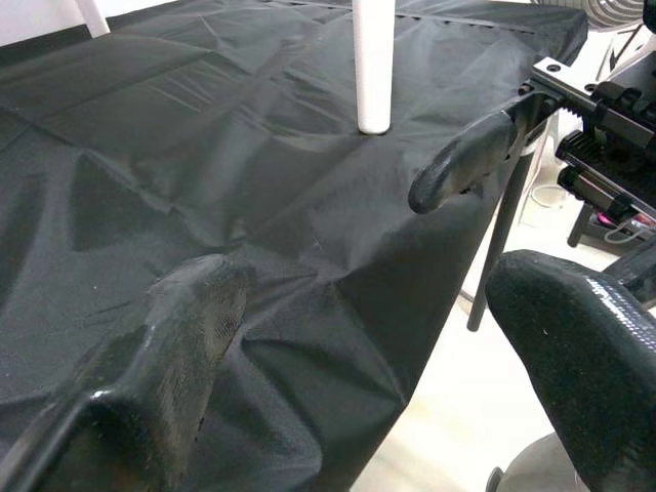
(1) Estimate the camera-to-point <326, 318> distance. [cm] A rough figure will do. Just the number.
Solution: 20
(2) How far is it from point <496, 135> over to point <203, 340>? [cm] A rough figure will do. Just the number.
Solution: 13
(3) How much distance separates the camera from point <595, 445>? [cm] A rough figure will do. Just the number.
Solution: 7
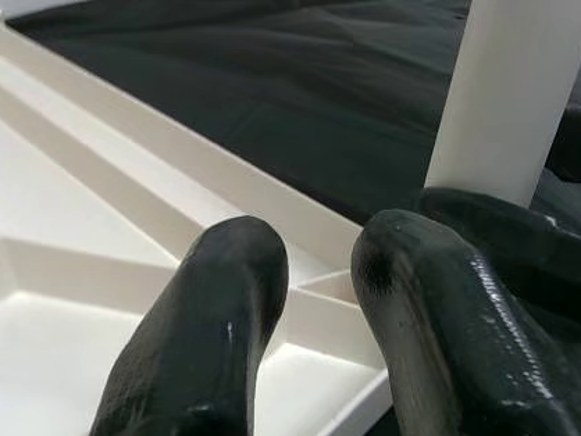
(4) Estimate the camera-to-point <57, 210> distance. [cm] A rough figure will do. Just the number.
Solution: 26
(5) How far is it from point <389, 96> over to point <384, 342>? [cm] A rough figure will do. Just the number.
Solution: 35
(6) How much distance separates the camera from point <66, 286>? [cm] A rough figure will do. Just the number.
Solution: 22
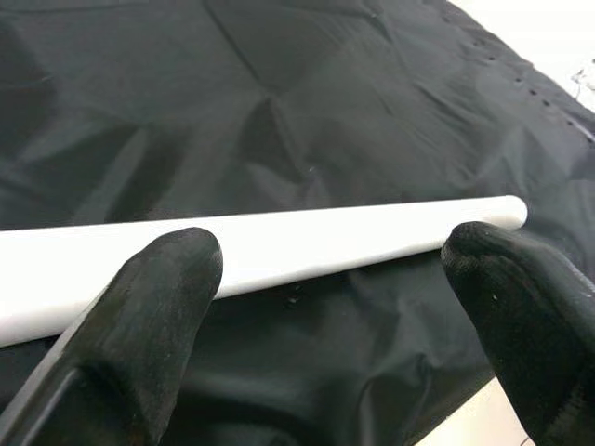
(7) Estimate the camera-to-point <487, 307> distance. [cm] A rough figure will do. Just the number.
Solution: 8
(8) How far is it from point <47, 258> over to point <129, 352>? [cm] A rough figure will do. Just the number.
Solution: 7
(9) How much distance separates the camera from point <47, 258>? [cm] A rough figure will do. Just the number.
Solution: 11
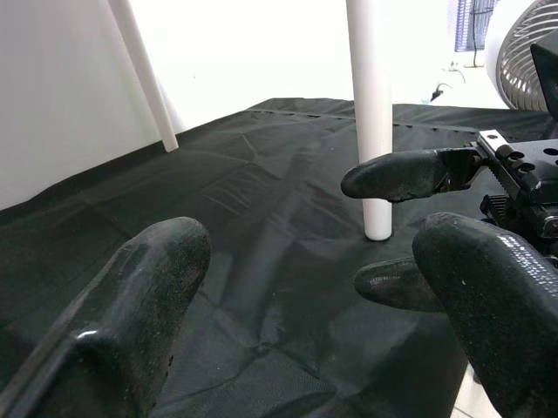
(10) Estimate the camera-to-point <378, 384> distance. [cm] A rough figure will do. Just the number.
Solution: 20
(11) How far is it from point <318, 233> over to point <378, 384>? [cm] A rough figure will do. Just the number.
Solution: 14
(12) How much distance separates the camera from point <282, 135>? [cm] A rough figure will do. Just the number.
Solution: 58
